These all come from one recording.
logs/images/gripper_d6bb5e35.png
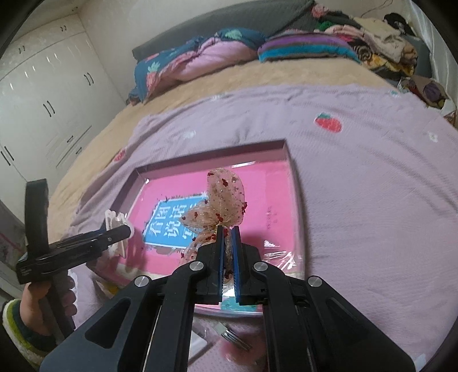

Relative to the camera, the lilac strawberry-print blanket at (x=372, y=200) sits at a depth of 16.5 centimetres.
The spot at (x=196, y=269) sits 7.3 centimetres from the camera.
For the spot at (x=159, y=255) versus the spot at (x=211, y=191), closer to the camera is the spot at (x=211, y=191).
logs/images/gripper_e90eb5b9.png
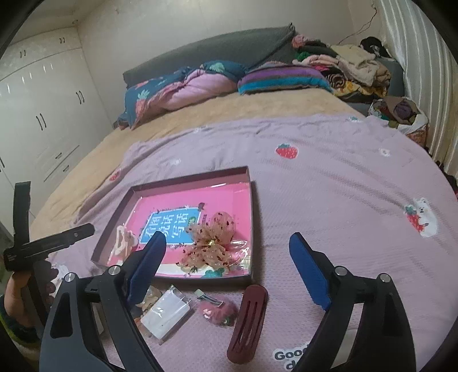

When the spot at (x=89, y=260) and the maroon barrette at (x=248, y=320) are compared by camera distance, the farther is the spot at (x=89, y=260).
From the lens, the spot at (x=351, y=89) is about 105.4 centimetres away.
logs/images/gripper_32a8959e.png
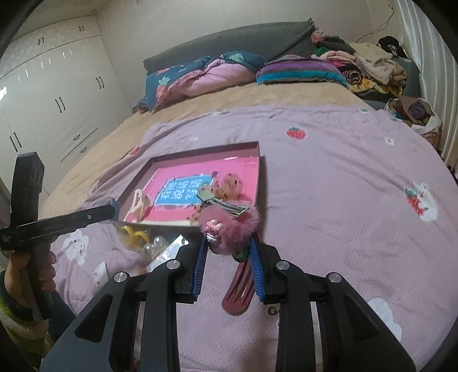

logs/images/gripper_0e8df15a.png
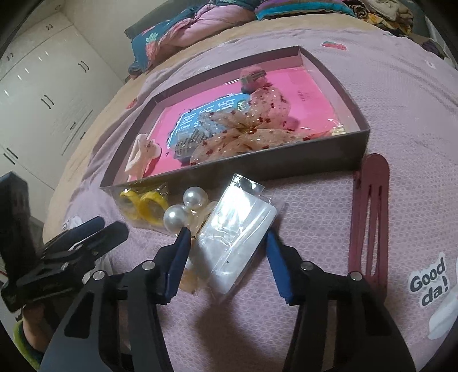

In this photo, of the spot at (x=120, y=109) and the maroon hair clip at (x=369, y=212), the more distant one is the spot at (x=120, y=109).
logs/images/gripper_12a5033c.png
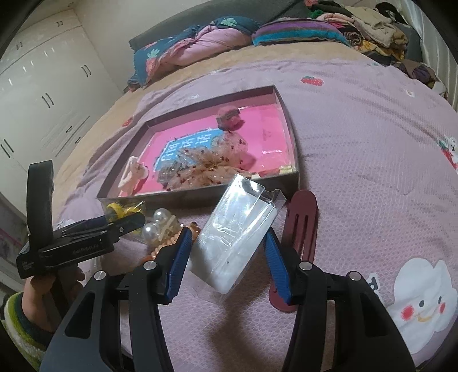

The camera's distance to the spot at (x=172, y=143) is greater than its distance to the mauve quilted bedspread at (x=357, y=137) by 13.6 centimetres.
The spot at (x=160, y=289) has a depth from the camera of 6.2 centimetres.
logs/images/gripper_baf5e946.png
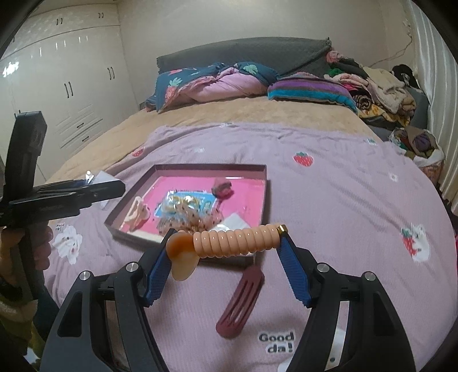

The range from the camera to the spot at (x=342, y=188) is 32.7 centimetres.
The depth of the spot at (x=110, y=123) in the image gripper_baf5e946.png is 206.3 centimetres.
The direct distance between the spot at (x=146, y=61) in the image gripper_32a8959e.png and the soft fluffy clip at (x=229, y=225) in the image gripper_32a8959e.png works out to 265.8 centimetres.
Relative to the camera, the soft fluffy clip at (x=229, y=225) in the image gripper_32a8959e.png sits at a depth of 10.1 centimetres.
